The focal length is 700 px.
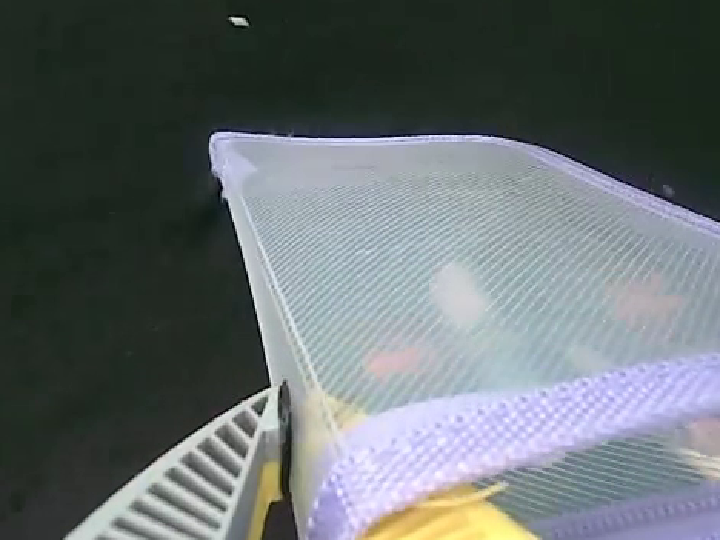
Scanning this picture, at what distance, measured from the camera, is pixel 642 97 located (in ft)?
1.022

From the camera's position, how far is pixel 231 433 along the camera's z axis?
12.2cm

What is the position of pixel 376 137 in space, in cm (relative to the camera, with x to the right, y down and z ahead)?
(0.7, -5.6, 30.0)

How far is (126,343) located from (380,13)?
0.179 meters

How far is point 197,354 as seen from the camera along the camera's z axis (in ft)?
0.906

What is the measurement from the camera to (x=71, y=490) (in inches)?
10.25

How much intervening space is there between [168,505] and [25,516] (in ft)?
0.639

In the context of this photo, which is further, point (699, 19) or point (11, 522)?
point (699, 19)

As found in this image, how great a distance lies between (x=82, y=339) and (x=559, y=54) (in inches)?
9.28

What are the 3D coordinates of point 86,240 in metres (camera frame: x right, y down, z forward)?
(-0.109, -0.012, 0.281)

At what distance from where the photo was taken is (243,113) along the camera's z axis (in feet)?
0.981

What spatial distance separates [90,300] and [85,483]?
70mm

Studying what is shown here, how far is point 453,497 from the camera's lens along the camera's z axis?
0.325 feet

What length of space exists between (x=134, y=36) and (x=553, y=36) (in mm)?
183

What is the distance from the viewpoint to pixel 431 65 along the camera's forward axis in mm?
310

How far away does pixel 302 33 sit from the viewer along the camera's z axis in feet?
1.015

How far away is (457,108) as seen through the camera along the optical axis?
1.005ft

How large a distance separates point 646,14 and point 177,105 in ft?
0.700

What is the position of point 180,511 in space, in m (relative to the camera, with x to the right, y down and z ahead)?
(-0.025, 0.034, 0.098)
